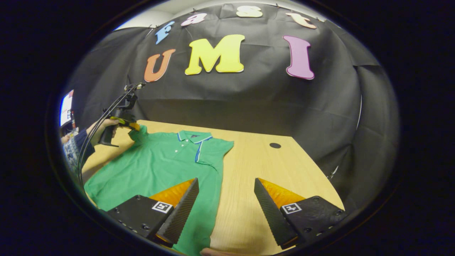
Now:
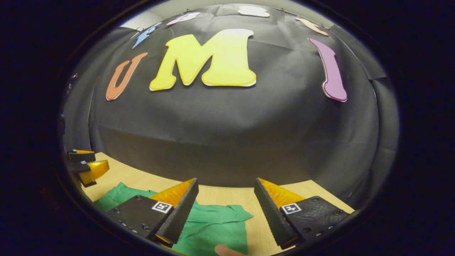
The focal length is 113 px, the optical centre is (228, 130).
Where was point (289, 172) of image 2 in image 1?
hidden
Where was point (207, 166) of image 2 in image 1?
hidden
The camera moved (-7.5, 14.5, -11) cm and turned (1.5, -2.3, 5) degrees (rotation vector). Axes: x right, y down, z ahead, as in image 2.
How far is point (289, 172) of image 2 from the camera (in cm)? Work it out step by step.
Same point in image 1: hidden, so can't triangulate
Depth by eye: about 51.0 cm
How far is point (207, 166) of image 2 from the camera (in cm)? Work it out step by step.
Same point in image 1: hidden, so can't triangulate
Depth by eye: about 48.8 cm
